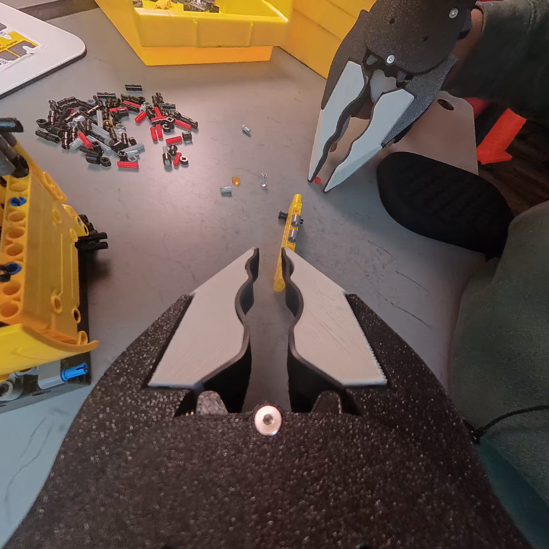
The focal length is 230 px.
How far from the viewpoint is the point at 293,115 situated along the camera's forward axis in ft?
1.006

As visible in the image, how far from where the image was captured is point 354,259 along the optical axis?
221mm

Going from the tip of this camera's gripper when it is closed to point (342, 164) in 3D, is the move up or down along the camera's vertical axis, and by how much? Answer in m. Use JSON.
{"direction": "up", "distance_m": 0.094}

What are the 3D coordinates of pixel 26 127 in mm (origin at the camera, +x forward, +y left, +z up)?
(196, 211, 125)

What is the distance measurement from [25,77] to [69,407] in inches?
11.70

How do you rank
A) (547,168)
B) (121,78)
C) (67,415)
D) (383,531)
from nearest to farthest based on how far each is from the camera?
(383,531), (67,415), (121,78), (547,168)

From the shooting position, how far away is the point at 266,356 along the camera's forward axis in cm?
16.2

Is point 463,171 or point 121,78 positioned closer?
point 121,78

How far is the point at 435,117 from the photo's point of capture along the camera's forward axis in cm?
41.3

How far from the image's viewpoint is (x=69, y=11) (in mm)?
286

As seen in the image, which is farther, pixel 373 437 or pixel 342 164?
pixel 342 164

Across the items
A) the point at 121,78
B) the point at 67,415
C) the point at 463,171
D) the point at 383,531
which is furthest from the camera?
the point at 463,171

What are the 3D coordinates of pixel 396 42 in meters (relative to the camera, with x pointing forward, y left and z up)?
(0.185, -0.098, 0.186)

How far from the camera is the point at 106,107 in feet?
0.729

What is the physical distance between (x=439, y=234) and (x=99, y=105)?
0.372m

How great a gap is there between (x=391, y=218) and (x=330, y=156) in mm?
108

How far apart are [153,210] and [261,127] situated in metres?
0.174

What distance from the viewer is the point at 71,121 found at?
0.206m

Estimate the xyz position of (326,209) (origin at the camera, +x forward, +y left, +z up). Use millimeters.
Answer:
(242, -54, 69)

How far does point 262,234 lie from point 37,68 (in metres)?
0.275

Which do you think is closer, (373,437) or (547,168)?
(373,437)

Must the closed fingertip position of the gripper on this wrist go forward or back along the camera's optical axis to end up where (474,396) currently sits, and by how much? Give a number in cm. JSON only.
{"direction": "forward", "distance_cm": 2.3}

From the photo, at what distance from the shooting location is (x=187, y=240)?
0.612ft

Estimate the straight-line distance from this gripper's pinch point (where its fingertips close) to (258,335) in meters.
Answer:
0.061

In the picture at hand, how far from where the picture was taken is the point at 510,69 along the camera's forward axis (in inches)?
9.13

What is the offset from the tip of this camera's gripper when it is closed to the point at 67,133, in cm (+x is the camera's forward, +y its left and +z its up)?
(4.4, 17.6, 10.5)

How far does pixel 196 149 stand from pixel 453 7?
0.230 metres
